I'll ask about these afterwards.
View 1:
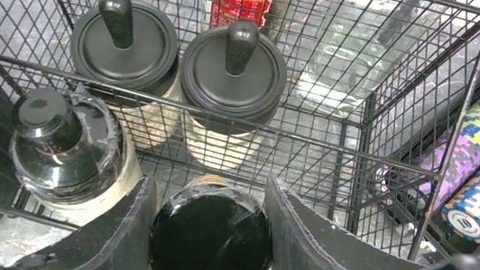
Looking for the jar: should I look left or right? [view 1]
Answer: left
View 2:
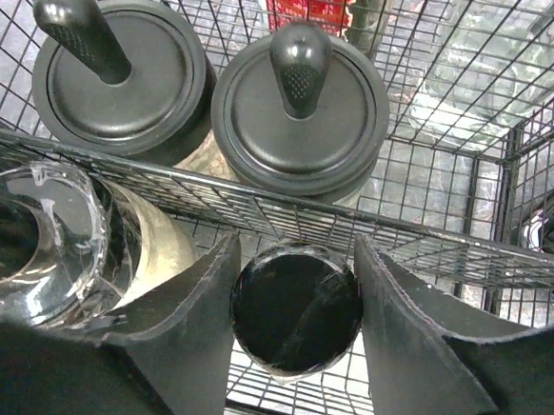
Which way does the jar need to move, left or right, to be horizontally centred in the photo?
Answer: right
